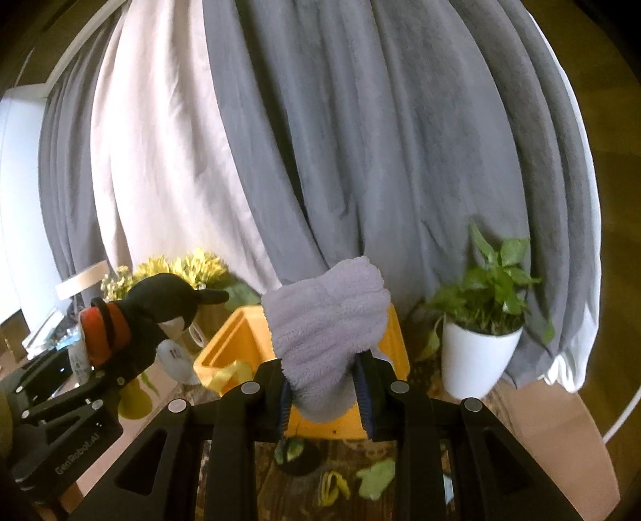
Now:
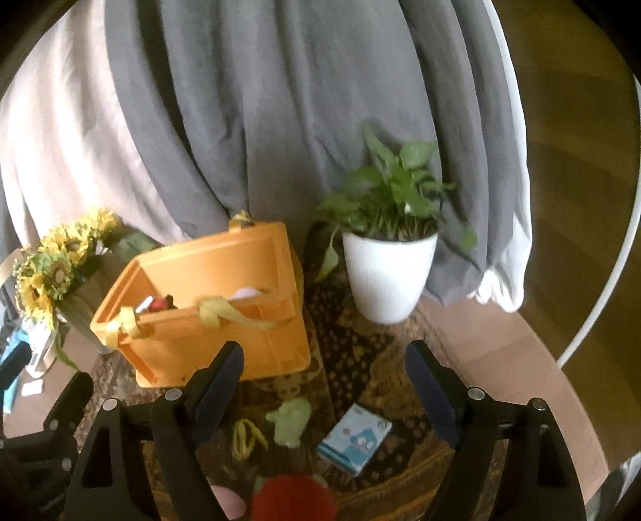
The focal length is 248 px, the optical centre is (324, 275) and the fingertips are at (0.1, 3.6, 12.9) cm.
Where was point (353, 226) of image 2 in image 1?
[458, 318]
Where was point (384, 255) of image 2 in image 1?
[476, 343]
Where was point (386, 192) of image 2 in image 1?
[488, 291]
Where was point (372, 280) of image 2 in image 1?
[462, 363]
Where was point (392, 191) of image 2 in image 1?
[495, 292]
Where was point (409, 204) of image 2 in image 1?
[506, 304]
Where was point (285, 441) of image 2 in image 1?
[370, 494]
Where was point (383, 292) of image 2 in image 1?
[470, 374]
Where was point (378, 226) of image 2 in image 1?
[475, 316]
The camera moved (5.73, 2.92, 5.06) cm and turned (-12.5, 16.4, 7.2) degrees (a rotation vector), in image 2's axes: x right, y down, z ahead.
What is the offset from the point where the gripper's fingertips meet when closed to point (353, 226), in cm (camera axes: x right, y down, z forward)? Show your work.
Same point in image 1: (458, 318)
Lens distortion: too large to triangulate
Depth by eye ≈ 31.2 cm
Right of the camera ≈ 3.8 cm
Down from the camera ≈ -6.3 cm
From the fingertips = (right, down, depth) - fingertips = (3.8, -6.3, 31.2) - (0.1, 3.6, 12.9) = (3.7, -9.9, 18.3) cm
Between the fingers? no
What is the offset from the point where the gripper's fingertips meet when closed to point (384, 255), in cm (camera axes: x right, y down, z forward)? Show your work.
Same point in image 1: (476, 343)
Lens distortion: too large to triangulate
Depth by eye ≈ 30.0 cm
Right of the camera ≈ 7.4 cm
Down from the camera ≈ -2.5 cm
From the fingertips = (right, down, depth) - fingertips = (7.4, -2.5, 30.0) - (0.1, 3.6, 12.9) = (7.3, -6.1, 17.1) cm
Between the fingers? no
